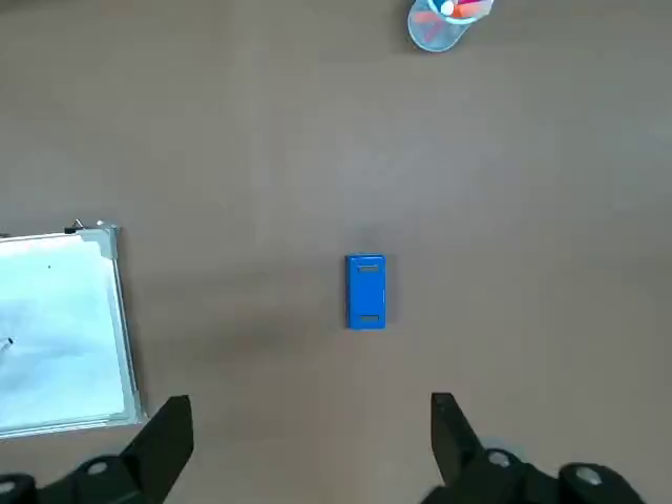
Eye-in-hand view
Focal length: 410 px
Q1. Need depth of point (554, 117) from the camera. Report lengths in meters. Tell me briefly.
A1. From the lens, point (554, 117) is about 0.605m away.

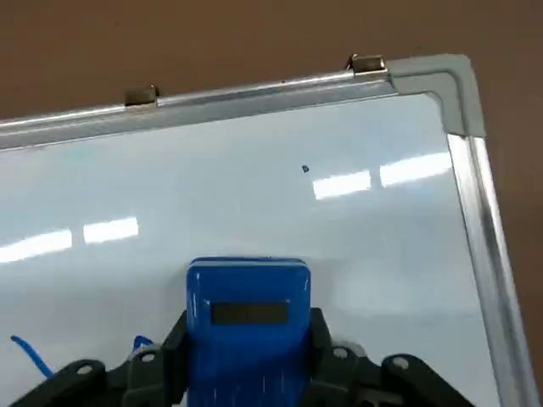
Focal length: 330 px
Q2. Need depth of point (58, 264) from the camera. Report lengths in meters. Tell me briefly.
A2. From the lens, point (58, 264) is about 0.167m away.

